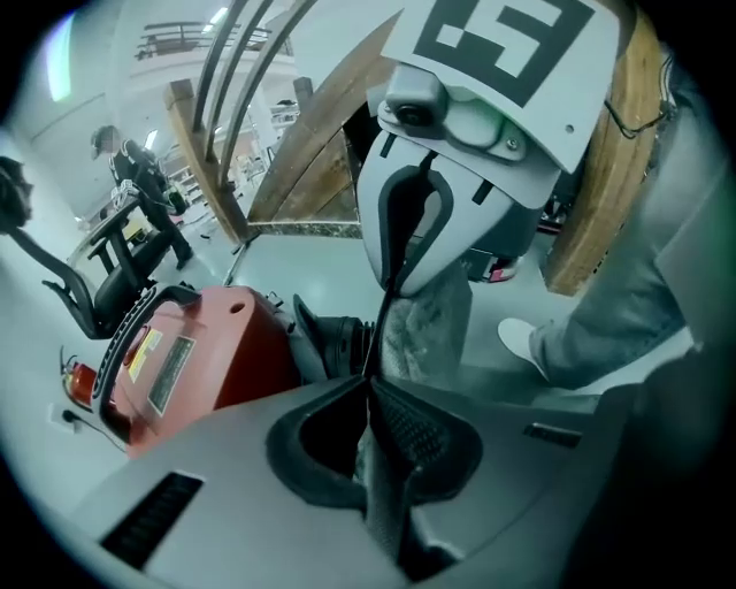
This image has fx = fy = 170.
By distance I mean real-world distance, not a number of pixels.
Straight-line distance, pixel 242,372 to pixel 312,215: 41.3in.
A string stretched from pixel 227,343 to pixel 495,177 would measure 7.4in.
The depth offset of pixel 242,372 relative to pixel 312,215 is -34.6in.
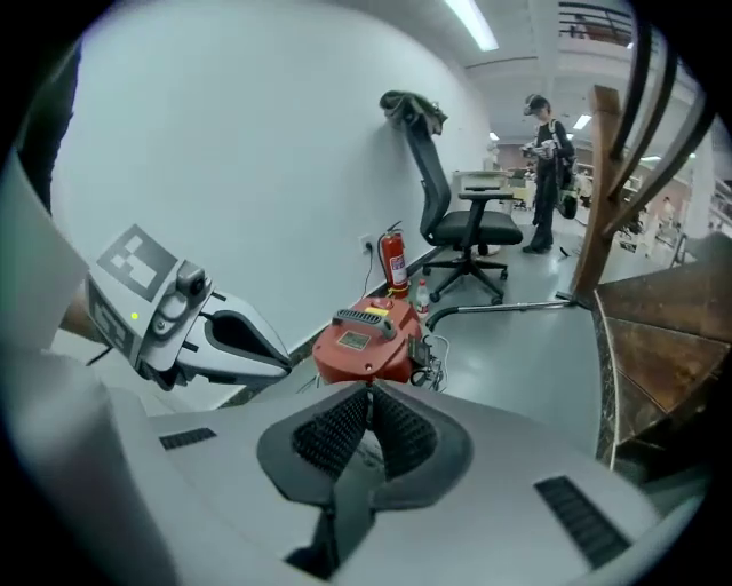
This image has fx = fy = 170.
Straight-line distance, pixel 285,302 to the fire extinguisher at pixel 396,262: 27.0in.
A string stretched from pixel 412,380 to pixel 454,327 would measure 26.4in.
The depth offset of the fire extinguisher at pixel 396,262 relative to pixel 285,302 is 10.7in.
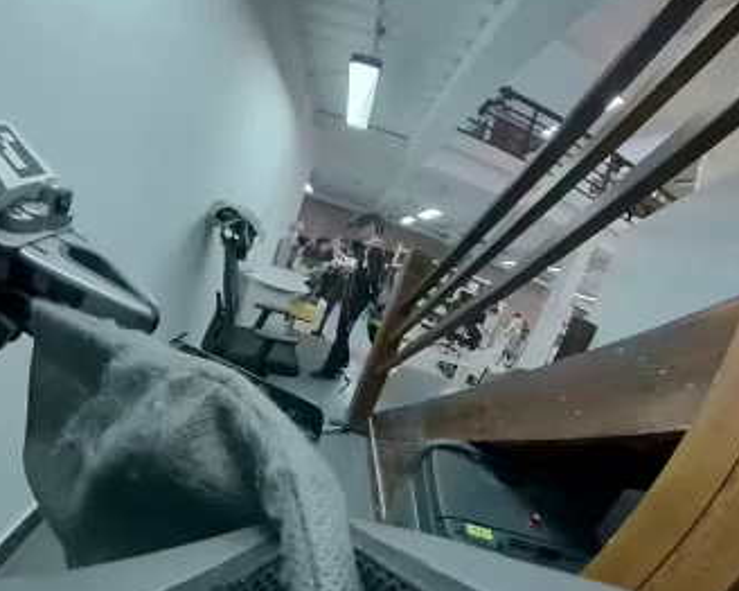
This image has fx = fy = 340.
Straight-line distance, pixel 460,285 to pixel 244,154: 62.4in.
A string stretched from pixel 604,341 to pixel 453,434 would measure 71.4in.
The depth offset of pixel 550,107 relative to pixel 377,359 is 62.7in.
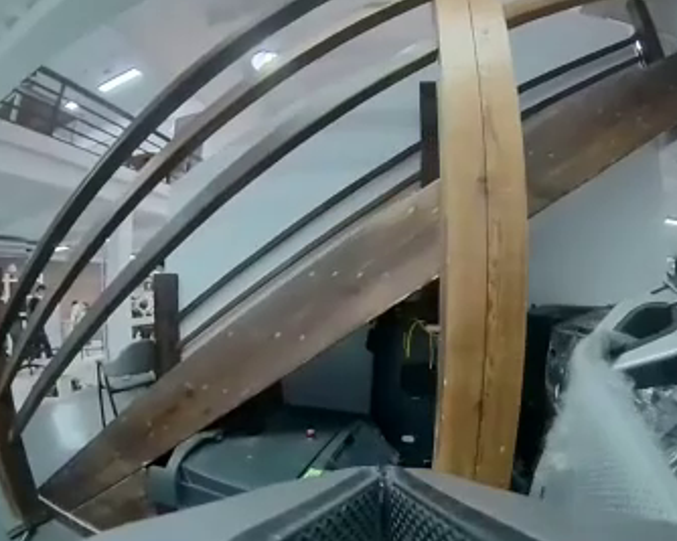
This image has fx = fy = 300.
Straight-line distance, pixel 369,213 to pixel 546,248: 51.0in.
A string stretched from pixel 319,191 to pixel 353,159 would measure 13.5in.
